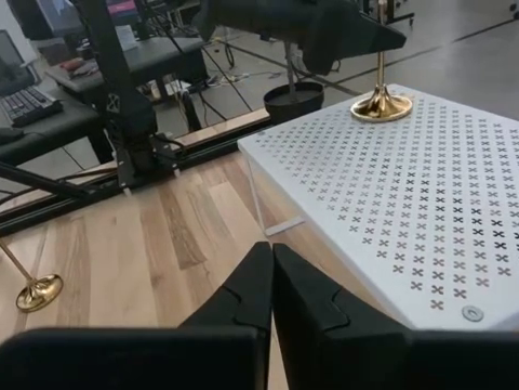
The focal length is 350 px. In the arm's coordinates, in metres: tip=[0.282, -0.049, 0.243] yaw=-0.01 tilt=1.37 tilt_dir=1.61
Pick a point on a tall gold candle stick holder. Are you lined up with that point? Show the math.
Tall gold candle stick holder: pixel (381, 75)
Going straight down, the gripper lands: below the picture
Error right in the picture ≈ 0.141 m
Error up in the picture ≈ 0.330 m
Picture right, in the arm's axes = (cos(yaw), sin(yaw)) = (cos(-0.01), sin(-0.01)) = (1.000, -0.010)
Picture up, in the arm's axes = (-sin(yaw), cos(yaw)) = (0.010, 1.000)
Move = error right × picture right + error up × picture up = 0.141 × (1.000, -0.010) + 0.330 × (0.010, 1.000) = (0.144, 0.329) m
New position = tip + move = (0.282, -0.049) + (0.144, 0.329) = (0.426, 0.280) m
Distance to move = √(0.144² + 0.329²) = 0.359 m
Lined up (within 0.02 m)? 0.359 ≥ 0.02, so no
